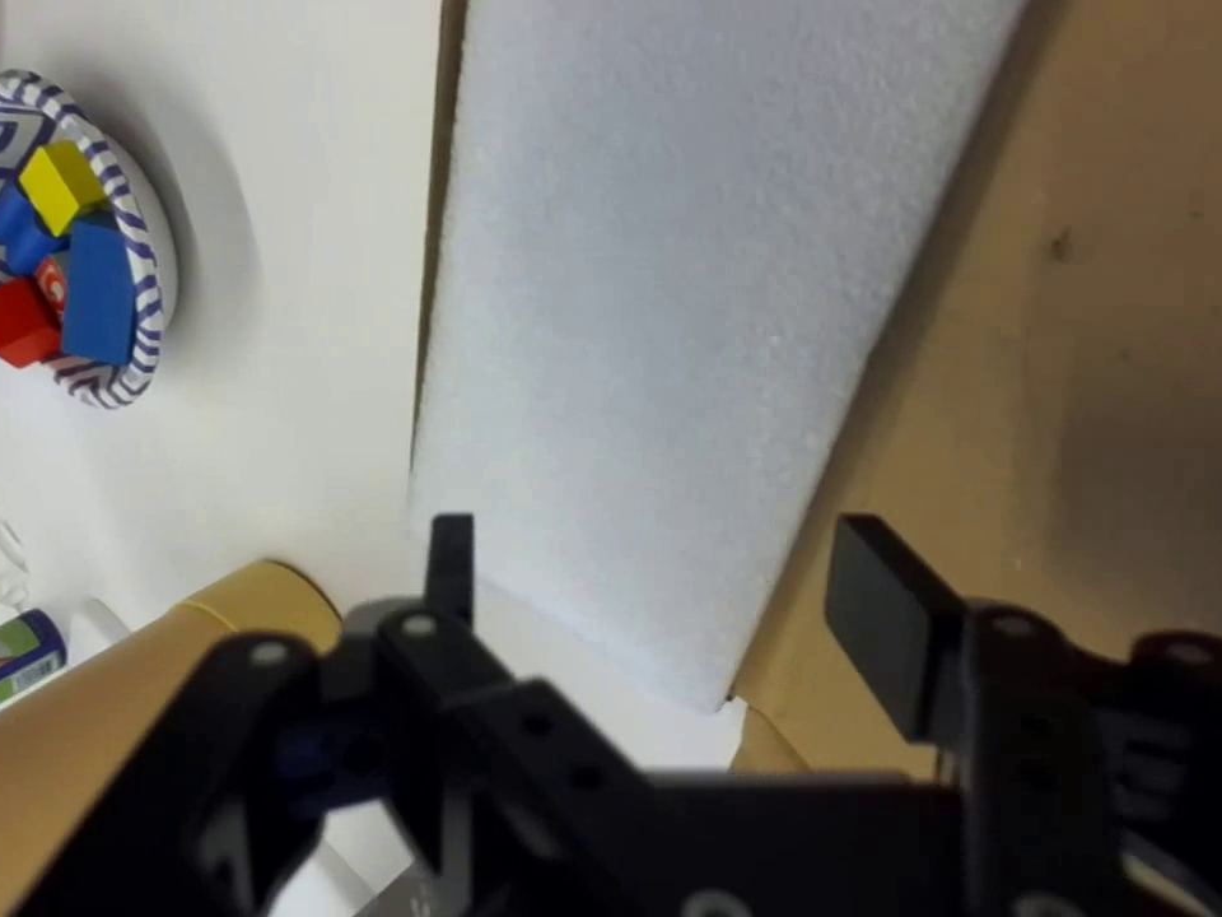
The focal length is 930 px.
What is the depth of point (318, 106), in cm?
33.7
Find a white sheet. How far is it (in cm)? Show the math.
Pixel: (662, 293)
Edges: (450, 178), (867, 358)
Apparent size = √((867 − 450)² + (358 − 178)²) = 454 px
Real size ≈ 12.0 cm
Distance from the camera = focal length × real size / apparent size = 930 × 12.0 / 454 = 24.6 cm
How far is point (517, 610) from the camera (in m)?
0.367
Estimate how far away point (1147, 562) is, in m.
0.201
